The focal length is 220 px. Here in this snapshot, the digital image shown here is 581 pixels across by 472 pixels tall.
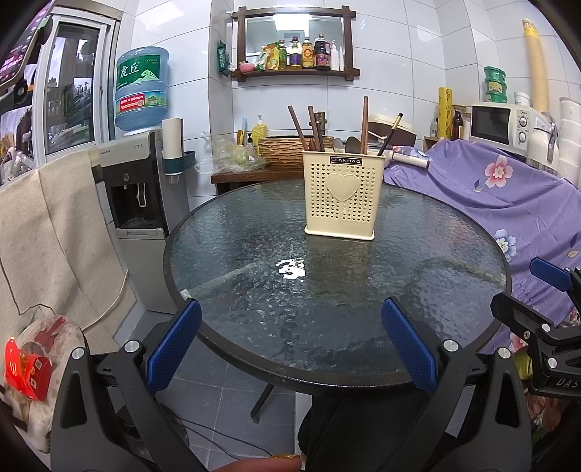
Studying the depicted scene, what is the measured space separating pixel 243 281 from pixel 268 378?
14.9cm

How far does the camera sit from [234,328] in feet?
0.756

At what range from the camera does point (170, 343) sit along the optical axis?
0.072 m

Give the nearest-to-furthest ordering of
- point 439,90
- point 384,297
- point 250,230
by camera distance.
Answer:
point 384,297
point 250,230
point 439,90

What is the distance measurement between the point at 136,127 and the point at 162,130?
157mm

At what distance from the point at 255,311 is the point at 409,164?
0.967 metres

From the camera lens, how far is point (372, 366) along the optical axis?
0.178 meters

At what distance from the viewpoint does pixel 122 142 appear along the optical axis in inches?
25.77

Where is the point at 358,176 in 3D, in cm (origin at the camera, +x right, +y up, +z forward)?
(11.2, 9.6, 34.8)

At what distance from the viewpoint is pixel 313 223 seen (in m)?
0.415

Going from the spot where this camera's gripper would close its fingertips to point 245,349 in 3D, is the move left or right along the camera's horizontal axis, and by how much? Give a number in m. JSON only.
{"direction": "left", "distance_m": 0.045}

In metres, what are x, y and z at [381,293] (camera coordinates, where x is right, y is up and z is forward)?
(0.121, -0.079, 0.273)

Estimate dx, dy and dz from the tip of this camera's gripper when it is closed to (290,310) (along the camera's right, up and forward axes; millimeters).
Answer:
(0, -55, 125)

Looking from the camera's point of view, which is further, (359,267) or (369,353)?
(359,267)

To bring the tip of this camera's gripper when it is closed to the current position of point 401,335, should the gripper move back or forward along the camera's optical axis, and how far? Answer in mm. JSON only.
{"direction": "back", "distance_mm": 48}

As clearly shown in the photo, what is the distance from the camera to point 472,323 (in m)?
0.199

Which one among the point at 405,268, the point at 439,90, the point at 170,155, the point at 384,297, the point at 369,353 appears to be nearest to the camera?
the point at 369,353

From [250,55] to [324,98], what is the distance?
1.837ft

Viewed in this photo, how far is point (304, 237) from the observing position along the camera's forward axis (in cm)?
41.5

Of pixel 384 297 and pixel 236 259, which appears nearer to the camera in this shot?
pixel 384 297

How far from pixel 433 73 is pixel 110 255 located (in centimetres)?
224.3

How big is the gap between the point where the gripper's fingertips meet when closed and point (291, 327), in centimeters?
12.1

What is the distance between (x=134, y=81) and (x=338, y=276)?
3.334 feet

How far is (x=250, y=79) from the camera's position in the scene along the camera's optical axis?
44.34 inches

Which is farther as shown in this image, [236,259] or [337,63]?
[337,63]

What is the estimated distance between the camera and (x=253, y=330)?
22.7cm

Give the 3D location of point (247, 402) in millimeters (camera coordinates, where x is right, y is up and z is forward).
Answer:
(-169, -655, 678)
